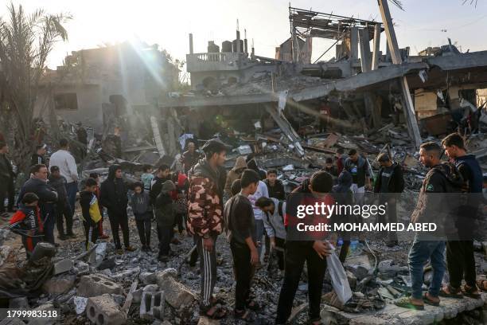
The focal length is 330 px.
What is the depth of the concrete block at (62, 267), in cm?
425.0
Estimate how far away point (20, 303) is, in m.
3.74
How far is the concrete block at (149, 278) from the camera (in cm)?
412.9
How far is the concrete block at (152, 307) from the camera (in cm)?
358.6
